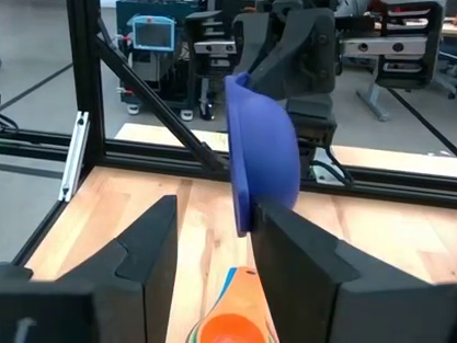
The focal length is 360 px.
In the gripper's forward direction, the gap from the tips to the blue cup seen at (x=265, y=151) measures 1cm.
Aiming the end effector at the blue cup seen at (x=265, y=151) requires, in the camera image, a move up.
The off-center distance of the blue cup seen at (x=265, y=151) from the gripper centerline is 2cm right.
